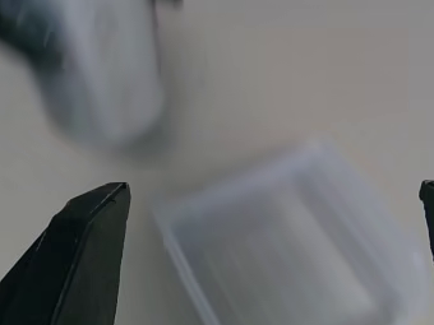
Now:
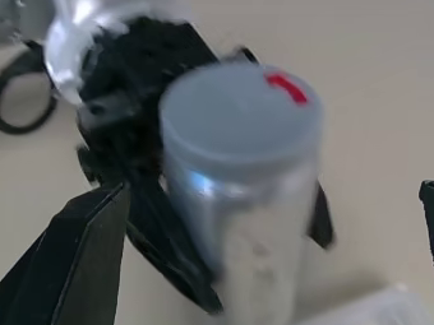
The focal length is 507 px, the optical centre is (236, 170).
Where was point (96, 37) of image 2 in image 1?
out of view
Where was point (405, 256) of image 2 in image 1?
[302, 121]
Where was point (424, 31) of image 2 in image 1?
out of view
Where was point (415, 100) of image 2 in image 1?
out of view
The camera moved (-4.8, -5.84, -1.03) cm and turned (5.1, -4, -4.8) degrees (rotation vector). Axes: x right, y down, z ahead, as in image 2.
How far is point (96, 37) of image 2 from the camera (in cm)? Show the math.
In image 1: out of view, so can't triangulate
Depth by eye ≈ 21.3 cm
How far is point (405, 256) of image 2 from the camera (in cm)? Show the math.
In image 1: (302, 121)
Lens distortion: small
With the camera's turn undone = (302, 121) rotated by (-5.1, 4, 4.8) degrees = (340, 173)
Shift in y = 173 - 256 = -83 px
Pixels from centre = 173 - 170 = 3 px
Depth = (focal length * move down - pixels from centre * move ahead) / shift = (507 * (-5.84) - 3 * (-1.03)) / (-83) = (-2960.88 - (-3.09)) / (-83) = -2957.79 / (-83) = 35.6 cm
